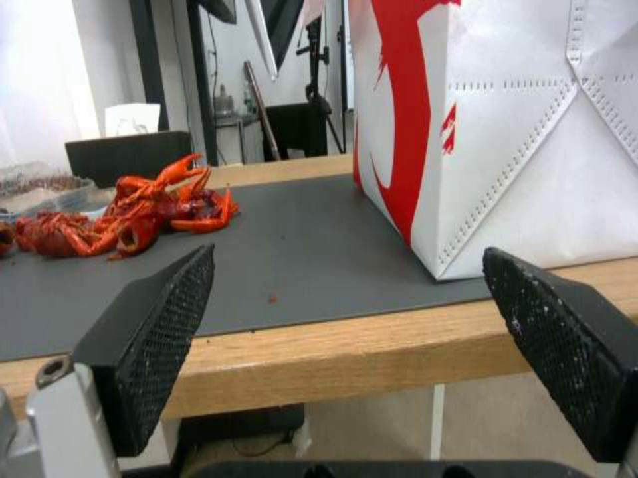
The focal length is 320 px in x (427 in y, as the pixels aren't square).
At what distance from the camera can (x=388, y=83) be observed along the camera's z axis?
26.2 cm

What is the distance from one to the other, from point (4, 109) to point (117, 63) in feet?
0.824

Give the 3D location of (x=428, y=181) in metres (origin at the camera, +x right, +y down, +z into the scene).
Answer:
(0.073, -0.030, 0.219)

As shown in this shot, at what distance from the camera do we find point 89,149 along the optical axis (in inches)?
26.20

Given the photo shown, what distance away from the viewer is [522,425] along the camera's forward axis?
1.125 meters

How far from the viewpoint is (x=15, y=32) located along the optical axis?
69.2 cm

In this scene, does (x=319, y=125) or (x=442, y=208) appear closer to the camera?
(x=442, y=208)

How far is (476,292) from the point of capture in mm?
211

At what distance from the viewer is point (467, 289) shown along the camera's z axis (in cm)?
21.5

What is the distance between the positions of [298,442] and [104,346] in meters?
1.167

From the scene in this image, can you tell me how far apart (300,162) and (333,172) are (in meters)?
0.144

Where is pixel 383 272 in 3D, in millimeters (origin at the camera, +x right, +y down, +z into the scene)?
(48, 19, 248)

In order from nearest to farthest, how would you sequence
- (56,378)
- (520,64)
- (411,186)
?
1. (56,378)
2. (520,64)
3. (411,186)

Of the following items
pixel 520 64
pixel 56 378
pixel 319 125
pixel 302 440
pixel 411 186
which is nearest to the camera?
pixel 56 378

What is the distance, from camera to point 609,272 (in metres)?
0.222

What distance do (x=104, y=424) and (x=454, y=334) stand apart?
165mm

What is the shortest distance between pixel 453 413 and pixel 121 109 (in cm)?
125.4

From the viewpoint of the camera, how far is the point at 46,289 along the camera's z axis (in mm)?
274

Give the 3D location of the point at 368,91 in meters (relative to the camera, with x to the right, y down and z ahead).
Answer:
(0.044, -0.104, 0.301)

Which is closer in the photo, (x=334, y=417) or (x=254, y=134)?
(x=334, y=417)

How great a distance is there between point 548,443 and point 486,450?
0.711 feet

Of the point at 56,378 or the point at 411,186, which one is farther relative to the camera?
the point at 411,186

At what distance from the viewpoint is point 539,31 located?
0.638 feet
